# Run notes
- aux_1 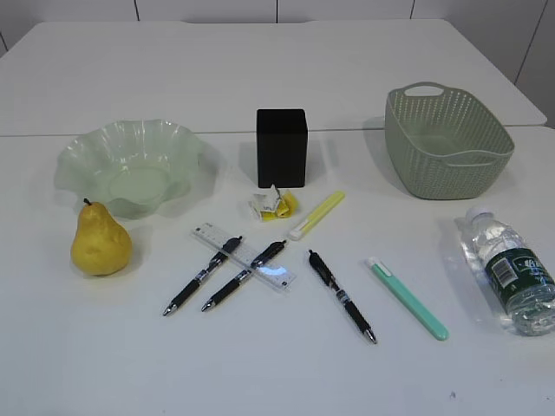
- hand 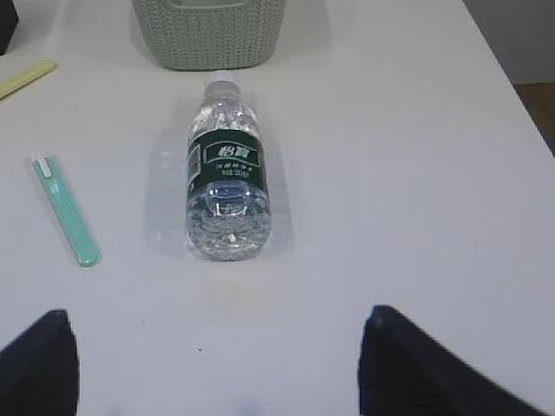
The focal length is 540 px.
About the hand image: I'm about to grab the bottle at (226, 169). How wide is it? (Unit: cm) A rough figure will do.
6 centimeters
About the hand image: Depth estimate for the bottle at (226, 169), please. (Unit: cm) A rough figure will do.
38 centimeters
